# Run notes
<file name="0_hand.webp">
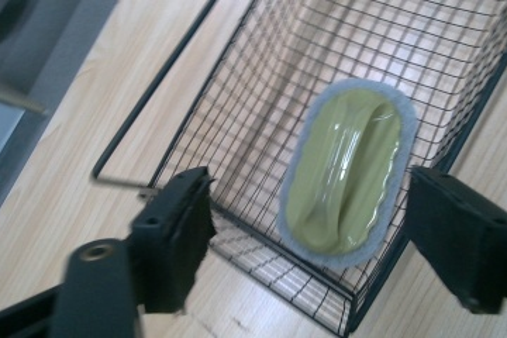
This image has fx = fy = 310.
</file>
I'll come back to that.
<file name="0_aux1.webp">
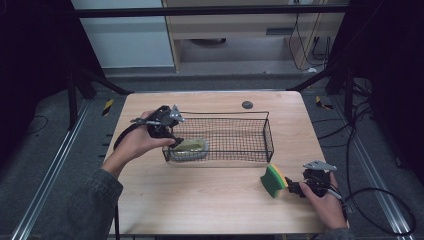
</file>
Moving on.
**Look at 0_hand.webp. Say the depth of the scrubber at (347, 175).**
Close to 0.194 metres.

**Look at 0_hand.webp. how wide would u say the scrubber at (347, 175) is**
0.076 metres wide.

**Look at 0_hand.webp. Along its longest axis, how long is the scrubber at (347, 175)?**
Probably 0.131 metres.

